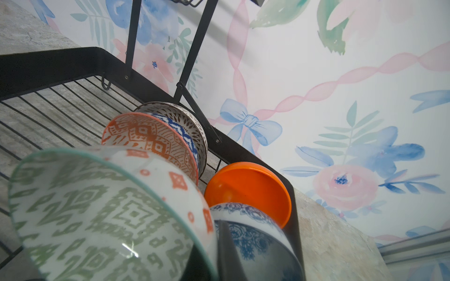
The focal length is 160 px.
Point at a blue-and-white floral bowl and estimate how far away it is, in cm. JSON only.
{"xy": [241, 213], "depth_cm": 14.4}
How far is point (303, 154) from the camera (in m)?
0.363
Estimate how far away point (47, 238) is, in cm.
10.0
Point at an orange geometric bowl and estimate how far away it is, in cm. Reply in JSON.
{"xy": [136, 130], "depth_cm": 20.2}
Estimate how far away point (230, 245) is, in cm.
7.2
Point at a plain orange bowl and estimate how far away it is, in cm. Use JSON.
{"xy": [244, 183], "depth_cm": 22.0}
